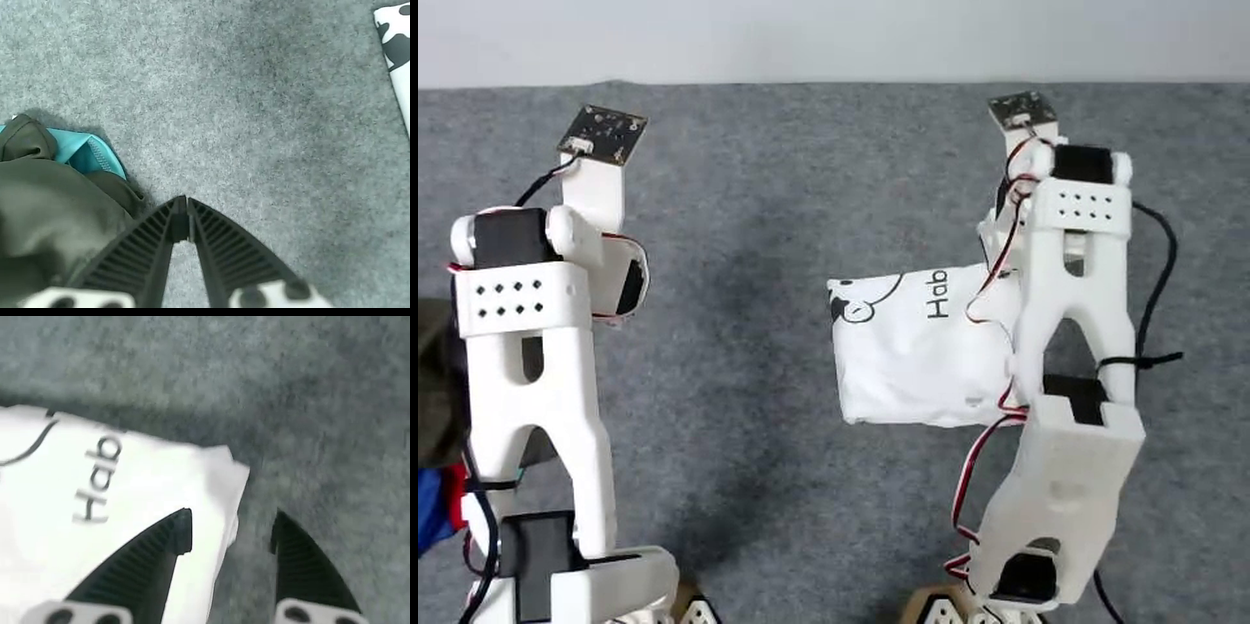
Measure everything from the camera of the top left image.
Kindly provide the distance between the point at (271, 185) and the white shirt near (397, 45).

131 mm

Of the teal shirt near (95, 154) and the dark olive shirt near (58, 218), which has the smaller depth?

the dark olive shirt

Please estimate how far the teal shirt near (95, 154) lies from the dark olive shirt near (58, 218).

56 mm

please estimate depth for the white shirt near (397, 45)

198 mm

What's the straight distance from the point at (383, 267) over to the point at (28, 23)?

346 mm

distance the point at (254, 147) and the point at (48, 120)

157 mm

